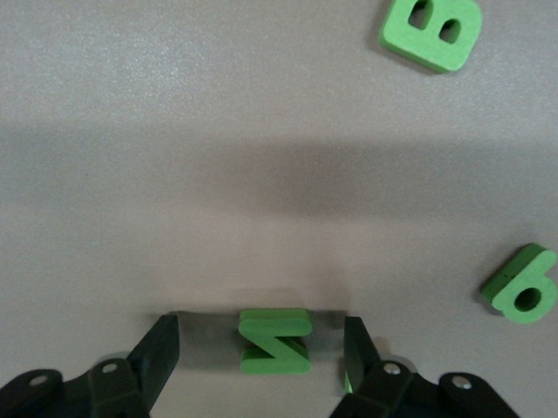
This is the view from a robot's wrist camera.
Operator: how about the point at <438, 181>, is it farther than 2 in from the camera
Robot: yes
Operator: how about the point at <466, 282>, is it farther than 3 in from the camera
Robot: yes
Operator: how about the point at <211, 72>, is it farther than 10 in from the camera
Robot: no
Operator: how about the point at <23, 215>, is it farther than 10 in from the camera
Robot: no
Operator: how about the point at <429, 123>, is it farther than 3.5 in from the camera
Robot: yes
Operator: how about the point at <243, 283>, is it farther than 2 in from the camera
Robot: yes
